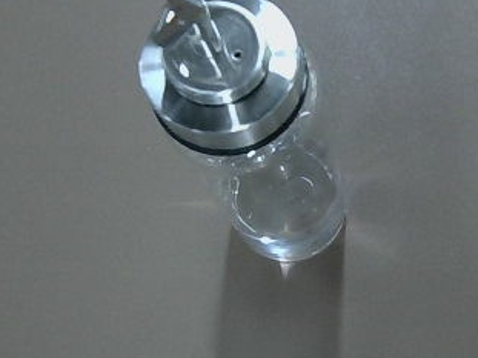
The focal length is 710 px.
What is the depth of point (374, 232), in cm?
37.6
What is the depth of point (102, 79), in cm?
40.7
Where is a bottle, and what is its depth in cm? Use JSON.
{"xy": [226, 77], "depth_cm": 21.6}
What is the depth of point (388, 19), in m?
0.411
